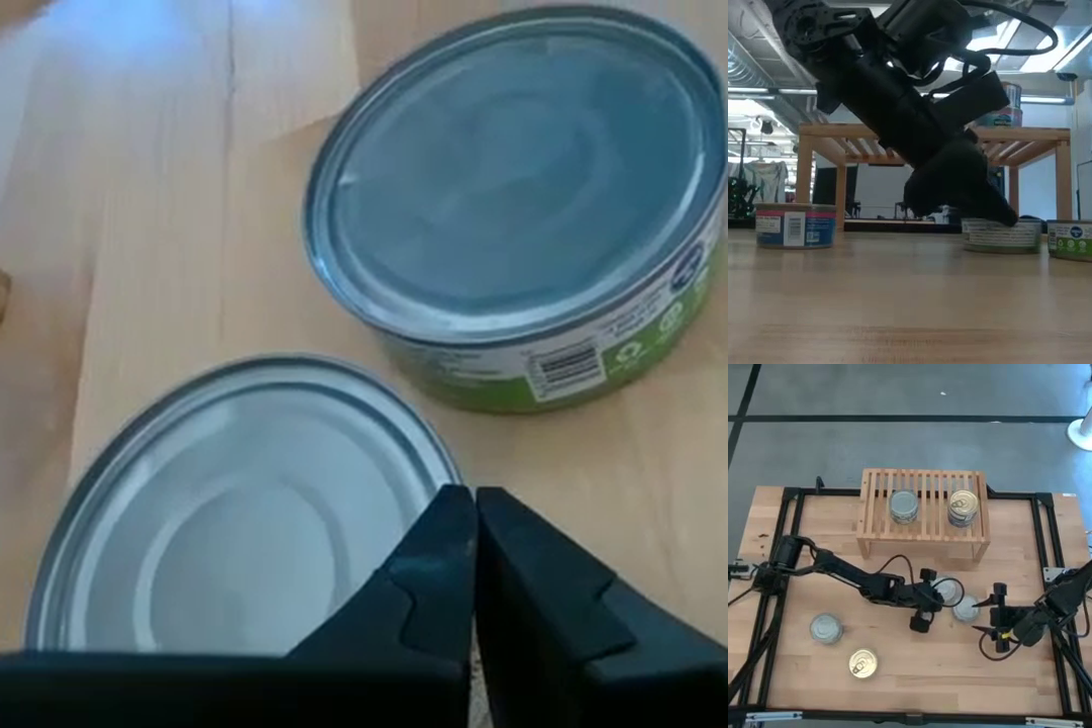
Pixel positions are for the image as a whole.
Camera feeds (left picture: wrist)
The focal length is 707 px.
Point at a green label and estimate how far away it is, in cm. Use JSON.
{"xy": [637, 351], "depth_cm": 13.3}
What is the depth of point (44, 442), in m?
0.19
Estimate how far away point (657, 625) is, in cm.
6.4
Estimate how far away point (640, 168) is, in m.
0.13
